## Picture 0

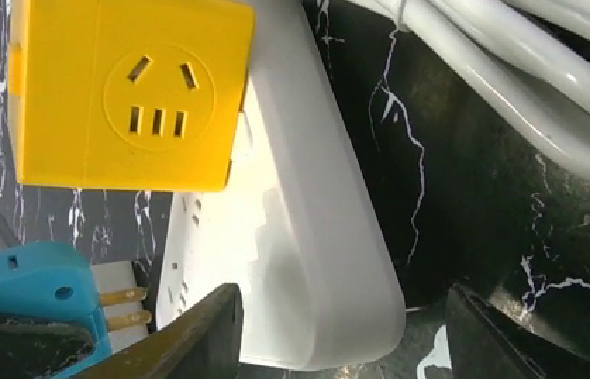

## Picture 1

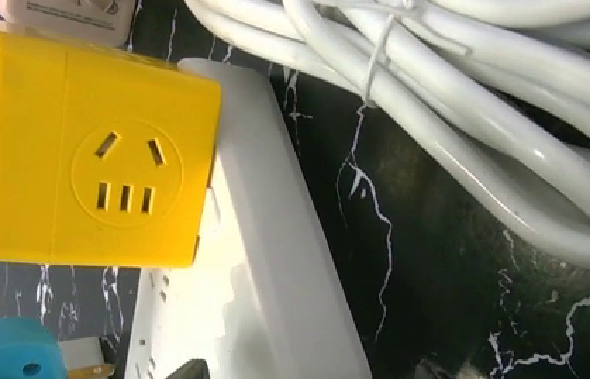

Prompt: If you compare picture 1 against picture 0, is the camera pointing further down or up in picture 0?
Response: down

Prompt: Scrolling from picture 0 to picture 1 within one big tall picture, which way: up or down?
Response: up

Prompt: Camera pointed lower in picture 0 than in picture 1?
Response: yes

